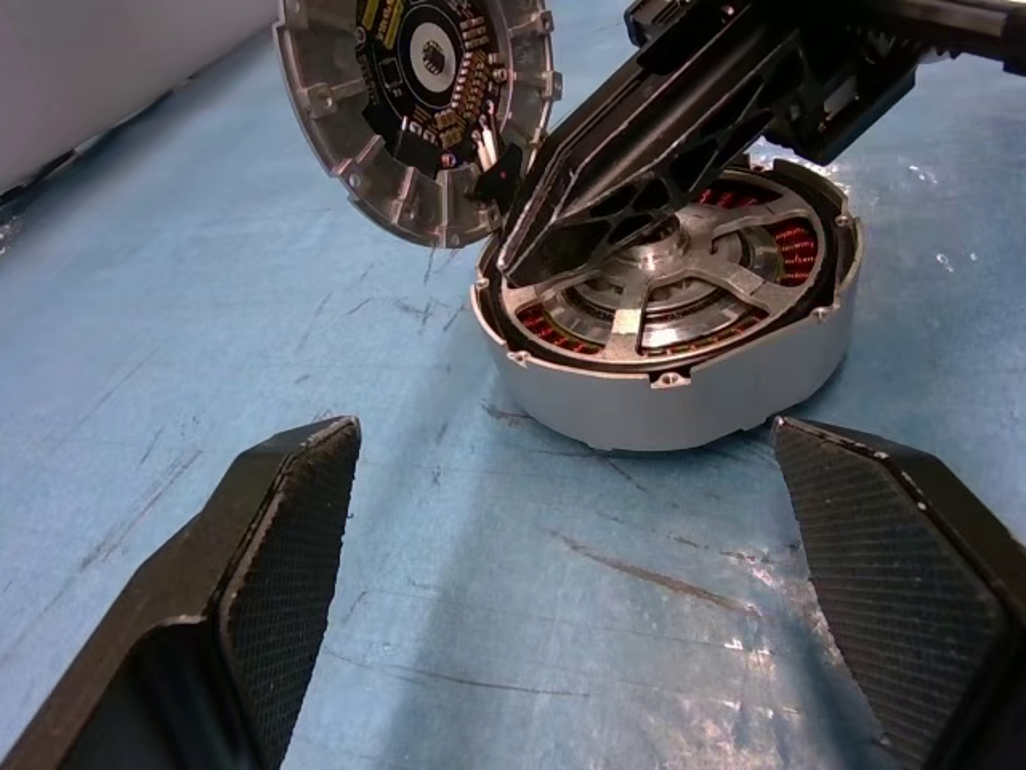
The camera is 128 mm above the tabletop.
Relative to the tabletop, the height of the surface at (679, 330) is 29 mm.
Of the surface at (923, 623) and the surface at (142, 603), the surface at (923, 623) is lower.
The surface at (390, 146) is 71 mm above the tabletop.
